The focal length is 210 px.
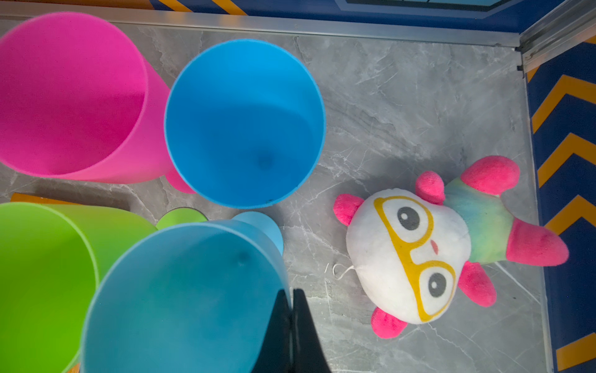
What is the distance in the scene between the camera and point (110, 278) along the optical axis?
0.080 metres

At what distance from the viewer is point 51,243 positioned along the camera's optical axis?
0.452ft

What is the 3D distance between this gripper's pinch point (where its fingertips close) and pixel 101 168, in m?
0.109

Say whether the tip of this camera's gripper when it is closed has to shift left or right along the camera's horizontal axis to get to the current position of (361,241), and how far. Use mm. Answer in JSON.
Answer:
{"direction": "right", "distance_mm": 71}

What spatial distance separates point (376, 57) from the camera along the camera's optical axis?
0.968ft

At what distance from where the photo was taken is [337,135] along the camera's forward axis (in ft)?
0.919

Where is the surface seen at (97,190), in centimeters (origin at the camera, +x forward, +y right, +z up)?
(26.1, -24.2, -1.1)

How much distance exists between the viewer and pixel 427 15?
309 mm

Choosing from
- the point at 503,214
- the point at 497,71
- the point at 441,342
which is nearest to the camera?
the point at 503,214

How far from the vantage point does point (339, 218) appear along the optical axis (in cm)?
24.0

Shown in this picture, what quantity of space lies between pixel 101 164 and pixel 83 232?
0.031m

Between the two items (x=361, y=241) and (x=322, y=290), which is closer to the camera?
(x=361, y=241)

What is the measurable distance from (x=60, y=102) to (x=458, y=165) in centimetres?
40.2

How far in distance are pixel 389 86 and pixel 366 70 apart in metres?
0.039

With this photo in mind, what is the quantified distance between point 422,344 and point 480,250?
0.136 meters

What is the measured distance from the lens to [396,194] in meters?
0.220

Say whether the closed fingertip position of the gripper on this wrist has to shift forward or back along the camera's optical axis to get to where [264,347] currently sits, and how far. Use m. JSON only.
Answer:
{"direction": "back", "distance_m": 0.031}

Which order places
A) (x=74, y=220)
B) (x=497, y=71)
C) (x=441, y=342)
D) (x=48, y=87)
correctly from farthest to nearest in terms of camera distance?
(x=497, y=71) → (x=441, y=342) → (x=48, y=87) → (x=74, y=220)

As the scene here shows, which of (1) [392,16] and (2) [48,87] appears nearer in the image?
(2) [48,87]

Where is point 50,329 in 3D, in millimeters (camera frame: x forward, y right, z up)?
(128, -147, -85)

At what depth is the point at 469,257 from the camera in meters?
0.207

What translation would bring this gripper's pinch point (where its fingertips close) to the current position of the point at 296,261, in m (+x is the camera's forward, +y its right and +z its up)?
(0.166, 0.008, -0.044)

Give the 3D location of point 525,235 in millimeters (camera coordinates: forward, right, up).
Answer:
(205, 230, -50)

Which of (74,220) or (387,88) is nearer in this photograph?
(74,220)

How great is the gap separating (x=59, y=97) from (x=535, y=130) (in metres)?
0.580

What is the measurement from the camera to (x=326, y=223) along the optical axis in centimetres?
26.7

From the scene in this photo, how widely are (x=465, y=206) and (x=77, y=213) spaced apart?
309mm
